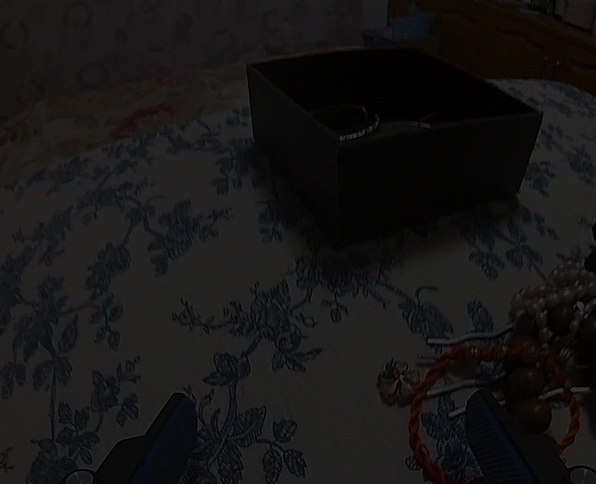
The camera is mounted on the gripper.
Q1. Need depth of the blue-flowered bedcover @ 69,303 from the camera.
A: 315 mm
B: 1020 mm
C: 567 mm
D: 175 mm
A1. D

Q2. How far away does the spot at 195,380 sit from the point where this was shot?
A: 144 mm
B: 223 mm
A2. A

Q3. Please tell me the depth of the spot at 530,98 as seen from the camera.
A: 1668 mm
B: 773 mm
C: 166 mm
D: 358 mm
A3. D

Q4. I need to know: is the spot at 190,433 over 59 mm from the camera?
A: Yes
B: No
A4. A

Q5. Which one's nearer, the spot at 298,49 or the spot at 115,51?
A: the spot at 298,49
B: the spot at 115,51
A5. B

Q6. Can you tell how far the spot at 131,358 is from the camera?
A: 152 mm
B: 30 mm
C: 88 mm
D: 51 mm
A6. A

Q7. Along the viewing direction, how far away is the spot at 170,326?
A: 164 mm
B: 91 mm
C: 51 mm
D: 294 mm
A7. A

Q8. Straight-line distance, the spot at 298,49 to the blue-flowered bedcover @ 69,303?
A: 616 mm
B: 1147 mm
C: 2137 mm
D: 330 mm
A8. C

